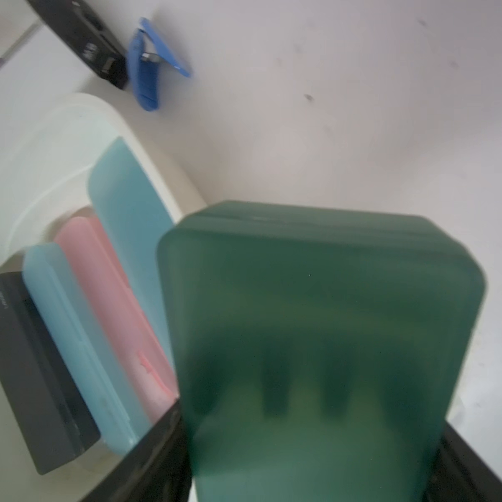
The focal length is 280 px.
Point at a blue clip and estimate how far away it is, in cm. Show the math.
Location: (147, 70)
Edge pixels: (129, 80), (169, 47)
Size in pixels = sqrt((169 - 129)^2 + (80 - 47)^2) = 52 px
True size ≈ 4.7 cm
Distance = focal length * true size / size in pixels = 280 * 4.7 / 52 = 25.3 cm
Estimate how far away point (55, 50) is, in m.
0.29
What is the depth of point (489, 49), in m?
0.18
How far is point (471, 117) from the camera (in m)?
0.19
